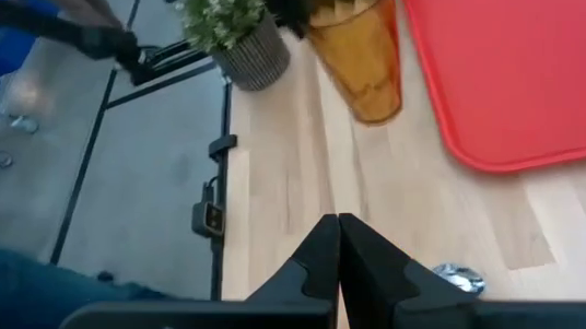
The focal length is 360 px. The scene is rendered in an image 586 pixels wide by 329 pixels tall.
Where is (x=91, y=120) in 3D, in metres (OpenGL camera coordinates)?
(-1.530, 0.332, -2.709)

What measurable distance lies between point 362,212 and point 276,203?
138 mm

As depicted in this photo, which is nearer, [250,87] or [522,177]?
[522,177]

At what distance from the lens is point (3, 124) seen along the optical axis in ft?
9.971

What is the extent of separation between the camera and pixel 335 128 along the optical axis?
0.569 m

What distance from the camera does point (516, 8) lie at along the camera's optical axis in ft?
1.717

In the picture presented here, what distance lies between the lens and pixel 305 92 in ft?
2.073

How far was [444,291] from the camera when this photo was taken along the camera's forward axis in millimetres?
60

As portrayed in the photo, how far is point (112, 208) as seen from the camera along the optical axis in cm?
210.5

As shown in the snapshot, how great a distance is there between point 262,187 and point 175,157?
1621 mm

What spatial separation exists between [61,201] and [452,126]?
8.541 feet

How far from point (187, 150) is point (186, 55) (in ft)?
4.205

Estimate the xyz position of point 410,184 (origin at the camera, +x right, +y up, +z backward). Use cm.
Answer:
(15.8, -2.6, -47.2)

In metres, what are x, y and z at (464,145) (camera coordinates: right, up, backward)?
(0.226, 0.025, -0.462)

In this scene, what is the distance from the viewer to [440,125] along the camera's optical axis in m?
0.470

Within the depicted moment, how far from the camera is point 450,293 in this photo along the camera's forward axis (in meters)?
0.060

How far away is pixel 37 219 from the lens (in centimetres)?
239.5

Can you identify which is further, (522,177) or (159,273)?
(159,273)

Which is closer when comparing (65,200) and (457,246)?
(457,246)

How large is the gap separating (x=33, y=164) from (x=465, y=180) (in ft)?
10.555

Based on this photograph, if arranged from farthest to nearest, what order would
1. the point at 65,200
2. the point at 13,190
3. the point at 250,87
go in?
the point at 13,190
the point at 65,200
the point at 250,87

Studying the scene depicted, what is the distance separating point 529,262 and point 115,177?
7.593 feet

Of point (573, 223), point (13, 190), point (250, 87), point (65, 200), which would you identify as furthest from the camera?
point (13, 190)
